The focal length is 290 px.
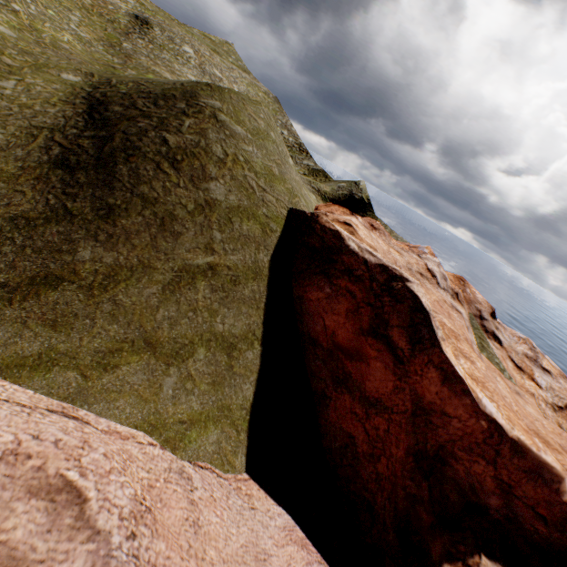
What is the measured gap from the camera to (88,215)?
13.7m

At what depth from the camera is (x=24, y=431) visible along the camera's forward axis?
855cm

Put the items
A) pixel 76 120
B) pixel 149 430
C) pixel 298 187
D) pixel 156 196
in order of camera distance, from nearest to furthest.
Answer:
1. pixel 149 430
2. pixel 156 196
3. pixel 76 120
4. pixel 298 187

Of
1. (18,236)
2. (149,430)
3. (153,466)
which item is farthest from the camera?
(18,236)

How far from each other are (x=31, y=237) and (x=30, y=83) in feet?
41.6

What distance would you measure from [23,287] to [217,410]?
9368 mm

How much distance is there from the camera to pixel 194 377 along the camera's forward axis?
44.0 feet

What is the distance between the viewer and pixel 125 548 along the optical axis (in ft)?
26.2

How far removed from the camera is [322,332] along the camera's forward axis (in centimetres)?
1743

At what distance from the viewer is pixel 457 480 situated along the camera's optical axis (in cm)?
1510

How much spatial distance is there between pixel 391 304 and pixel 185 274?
1128cm

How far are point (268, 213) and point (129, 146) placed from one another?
8.54 m

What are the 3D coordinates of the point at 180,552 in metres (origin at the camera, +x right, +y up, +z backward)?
(-3.17, -8.32, -9.08)

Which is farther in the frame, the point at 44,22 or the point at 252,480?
the point at 44,22

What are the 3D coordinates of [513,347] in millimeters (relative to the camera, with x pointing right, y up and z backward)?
(23738, -6535, -29737)

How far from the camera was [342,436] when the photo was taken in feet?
51.5

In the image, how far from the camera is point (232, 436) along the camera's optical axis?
44.1 feet

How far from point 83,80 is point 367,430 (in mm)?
29217

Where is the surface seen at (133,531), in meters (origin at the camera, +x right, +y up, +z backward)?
(-4.30, -7.13, -8.46)

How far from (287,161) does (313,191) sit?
13065 millimetres

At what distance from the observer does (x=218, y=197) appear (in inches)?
664

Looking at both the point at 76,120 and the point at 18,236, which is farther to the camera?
the point at 76,120

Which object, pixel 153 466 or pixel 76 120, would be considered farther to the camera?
pixel 76 120
